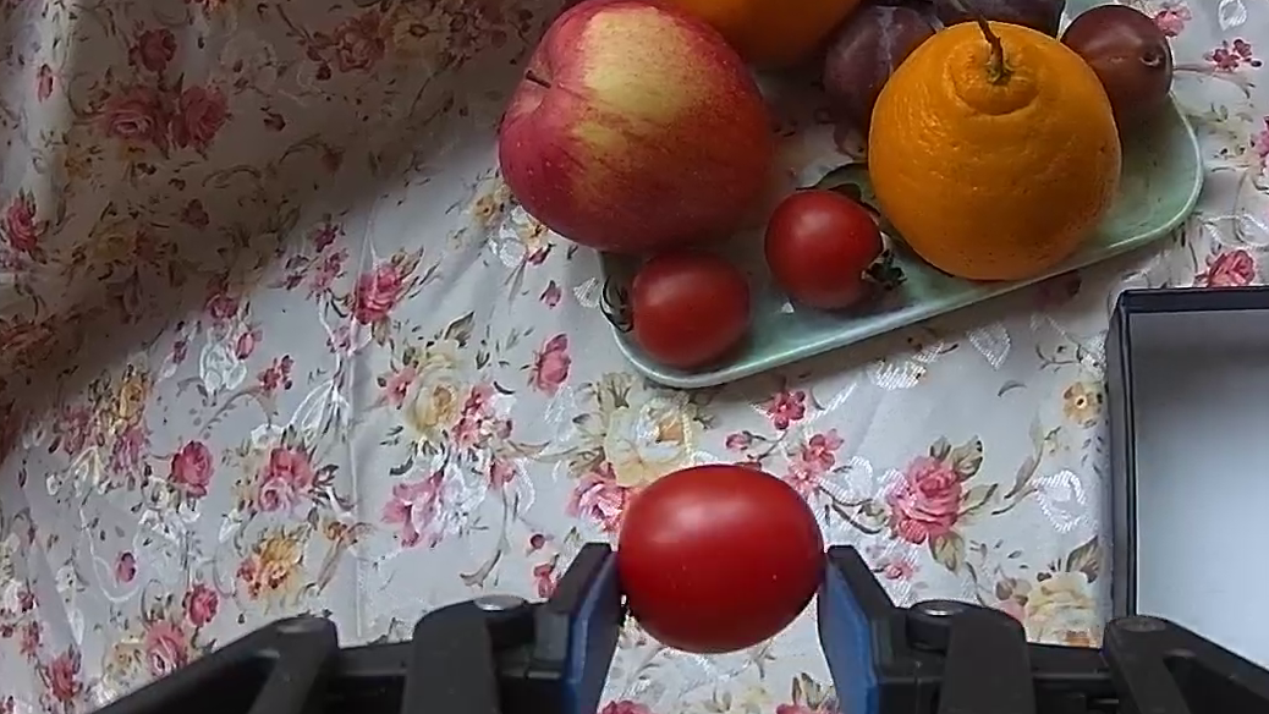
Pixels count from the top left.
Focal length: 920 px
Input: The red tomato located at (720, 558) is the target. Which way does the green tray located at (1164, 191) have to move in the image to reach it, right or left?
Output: Left
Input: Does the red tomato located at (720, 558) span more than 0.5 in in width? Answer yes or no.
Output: Yes
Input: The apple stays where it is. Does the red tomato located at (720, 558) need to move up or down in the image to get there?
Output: Up
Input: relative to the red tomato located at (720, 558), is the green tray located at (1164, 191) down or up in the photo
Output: Up
